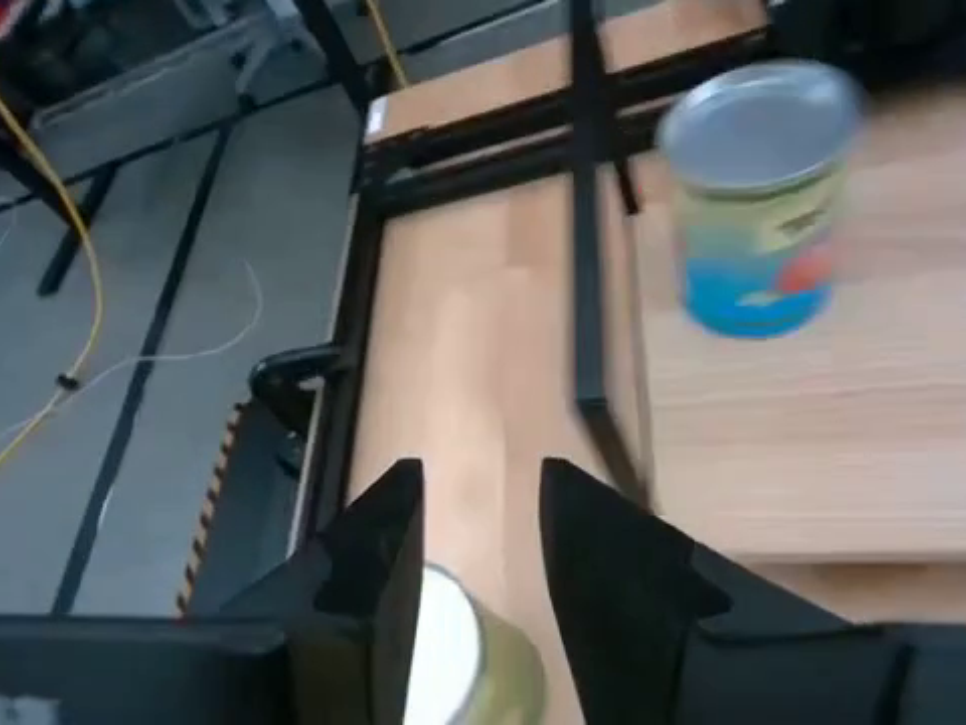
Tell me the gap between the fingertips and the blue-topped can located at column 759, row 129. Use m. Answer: 0.213 meters
